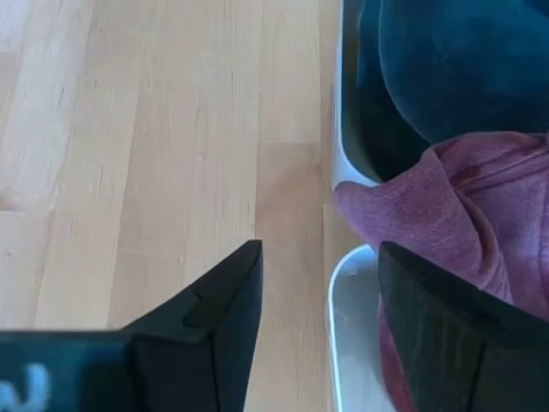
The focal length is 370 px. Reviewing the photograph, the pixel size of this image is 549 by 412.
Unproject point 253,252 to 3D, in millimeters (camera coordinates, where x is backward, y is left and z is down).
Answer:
(-98, 5, 12)

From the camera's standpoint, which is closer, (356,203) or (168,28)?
(356,203)

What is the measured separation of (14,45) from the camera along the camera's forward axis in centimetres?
30.3

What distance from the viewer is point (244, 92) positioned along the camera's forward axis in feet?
0.96

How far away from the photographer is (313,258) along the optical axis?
25.6 centimetres

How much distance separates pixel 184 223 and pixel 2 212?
0.13 m

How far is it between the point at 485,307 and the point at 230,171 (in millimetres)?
224

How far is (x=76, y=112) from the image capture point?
0.940 ft

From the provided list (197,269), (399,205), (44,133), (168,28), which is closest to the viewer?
(399,205)

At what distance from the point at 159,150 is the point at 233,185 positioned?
2.47 inches

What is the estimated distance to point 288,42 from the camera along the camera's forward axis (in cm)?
30.7

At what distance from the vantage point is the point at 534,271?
141 millimetres

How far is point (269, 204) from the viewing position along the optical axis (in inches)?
10.52

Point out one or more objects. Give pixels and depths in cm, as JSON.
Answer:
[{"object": "maroon cap", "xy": [512, 218], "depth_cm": 14.0}]

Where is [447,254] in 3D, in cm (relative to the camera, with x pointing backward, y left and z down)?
(-12.0, -5.7, 1.6)

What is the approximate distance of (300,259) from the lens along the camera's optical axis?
0.26m

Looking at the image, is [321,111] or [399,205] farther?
[321,111]

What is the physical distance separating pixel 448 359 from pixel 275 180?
21.2 cm
